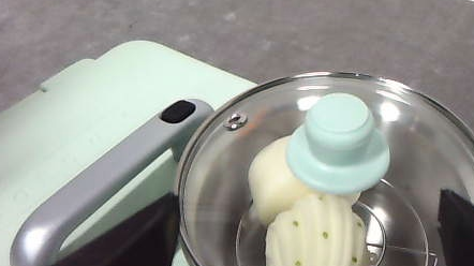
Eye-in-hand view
If this photo were flipped left-to-right, would the pot handle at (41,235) appear to the left or right of the lid knob?
a. right
b. left
=> a.
Of the two sideways gaps around the lid knob, is the gap to the left border the larger one?
a. no
b. yes
=> b.
To crop the lid knob out of the photo while keeping the pot handle, which edge should you trim from: top or bottom?
a. bottom
b. top
=> b.
Scanning upward from the bottom edge of the image, which of the pot handle or the lid knob do you hit first?
a. the pot handle
b. the lid knob
=> a.
